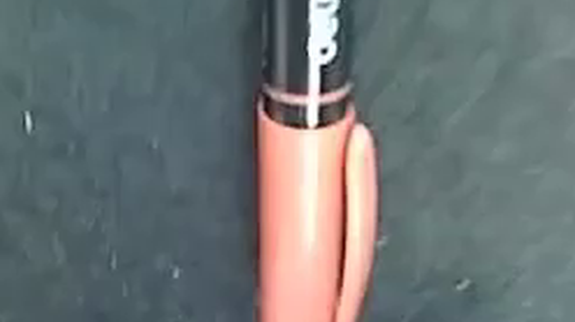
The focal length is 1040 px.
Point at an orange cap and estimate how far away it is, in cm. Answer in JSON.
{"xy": [316, 174], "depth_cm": 14.2}
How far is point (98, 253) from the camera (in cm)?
16.5
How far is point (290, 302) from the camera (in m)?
0.157
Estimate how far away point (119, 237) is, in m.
0.162
